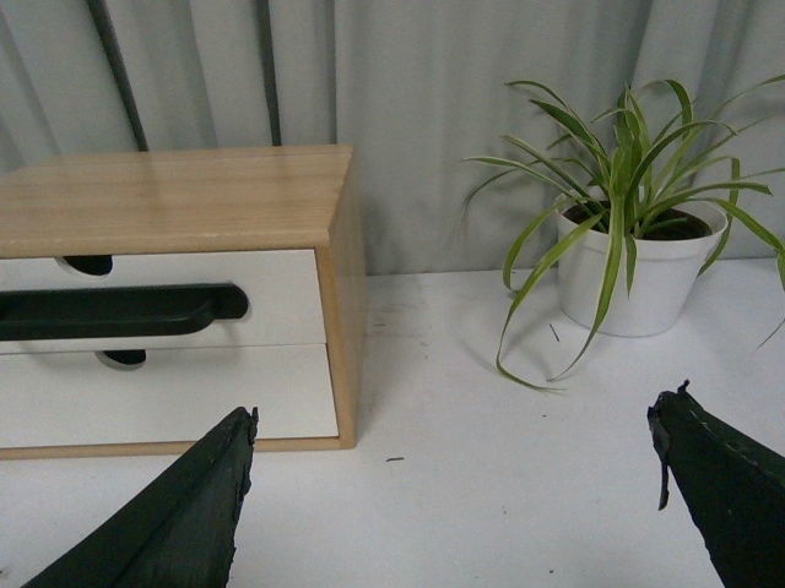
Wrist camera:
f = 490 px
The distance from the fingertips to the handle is twenty-nine centimetres.
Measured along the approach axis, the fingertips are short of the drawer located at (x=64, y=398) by twenty-three centimetres.
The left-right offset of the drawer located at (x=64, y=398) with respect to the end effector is twenty-nine centimetres to the left.
